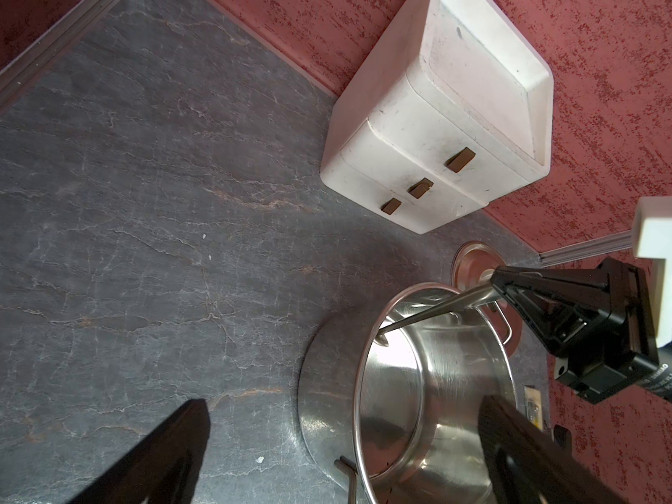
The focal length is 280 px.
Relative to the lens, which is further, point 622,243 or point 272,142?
point 622,243

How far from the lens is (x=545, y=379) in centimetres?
71.5

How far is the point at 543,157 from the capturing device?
41.9 cm

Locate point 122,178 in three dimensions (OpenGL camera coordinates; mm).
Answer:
(-269, 87, -363)

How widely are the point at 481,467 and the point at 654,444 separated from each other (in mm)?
516

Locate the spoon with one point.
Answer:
(436, 310)

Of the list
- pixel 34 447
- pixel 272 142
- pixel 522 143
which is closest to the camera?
pixel 34 447

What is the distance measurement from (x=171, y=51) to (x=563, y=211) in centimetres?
91.9

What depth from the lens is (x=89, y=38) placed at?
385 millimetres

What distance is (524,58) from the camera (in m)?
0.44

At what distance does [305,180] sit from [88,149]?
28.9 centimetres

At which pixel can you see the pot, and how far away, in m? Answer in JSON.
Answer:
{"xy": [459, 361], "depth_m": 0.453}

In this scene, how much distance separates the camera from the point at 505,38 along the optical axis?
0.42 m

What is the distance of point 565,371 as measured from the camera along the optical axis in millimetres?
221

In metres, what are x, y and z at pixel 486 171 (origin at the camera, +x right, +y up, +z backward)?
(0.225, 0.113, -0.416)

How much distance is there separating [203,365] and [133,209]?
20.2 centimetres

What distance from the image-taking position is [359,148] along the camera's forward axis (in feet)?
1.39

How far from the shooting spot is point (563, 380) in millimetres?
225
